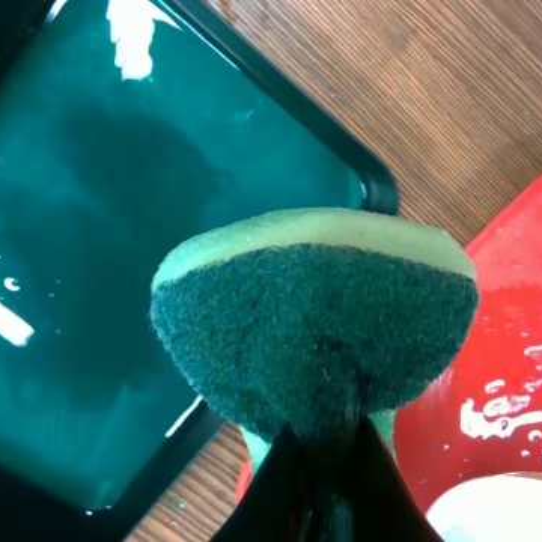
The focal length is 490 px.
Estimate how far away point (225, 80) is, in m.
0.234
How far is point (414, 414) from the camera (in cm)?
30.2
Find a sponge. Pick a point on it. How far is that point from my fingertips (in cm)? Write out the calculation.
Where the fingertips would meet: at (327, 445), depth ≈ 9.5 cm
Sponge: at (316, 300), depth ≈ 8.2 cm
Forward = object depth − fingertip depth = 8.2 − 9.5 = -1.3 cm
Right of the fingertips ≈ -0.2 cm
Down from the fingertips ≈ -2.9 cm
Total distance = √(forward² + right² + down²) = √((-1.3)² + (-0.2)² + (-2.9)²) = 3.2 cm
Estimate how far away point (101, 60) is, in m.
0.225
